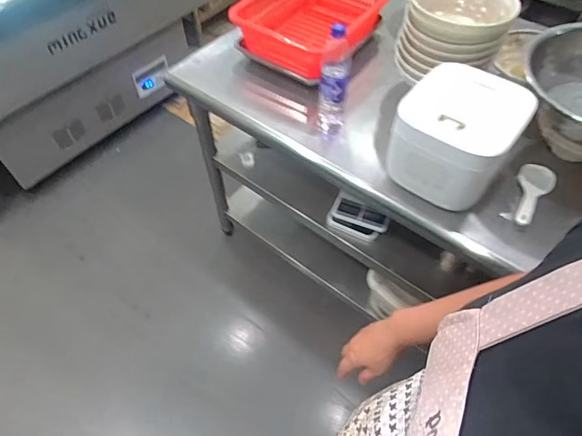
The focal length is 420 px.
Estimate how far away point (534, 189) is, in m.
0.842
